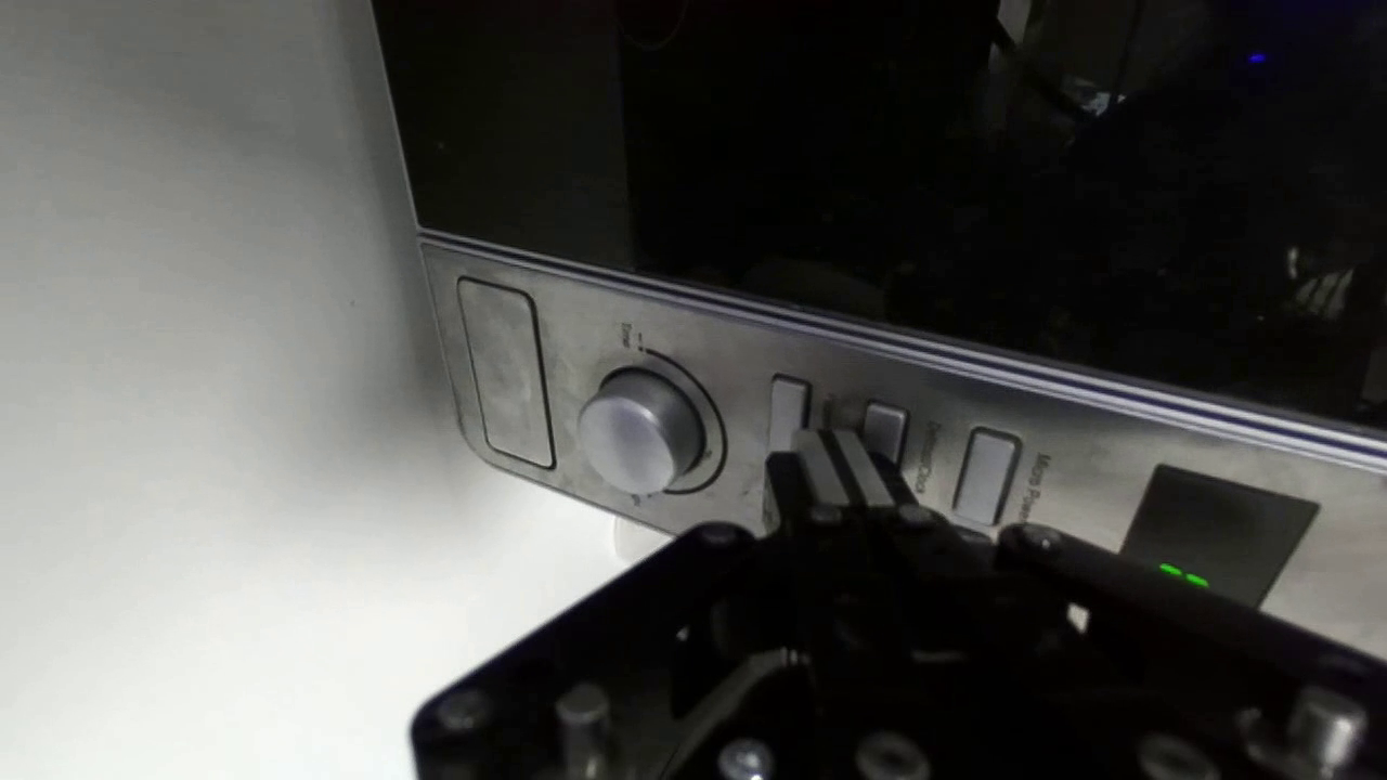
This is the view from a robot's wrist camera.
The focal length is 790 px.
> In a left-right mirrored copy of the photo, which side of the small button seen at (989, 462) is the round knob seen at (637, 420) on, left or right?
Right
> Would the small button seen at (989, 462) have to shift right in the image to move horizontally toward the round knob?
No
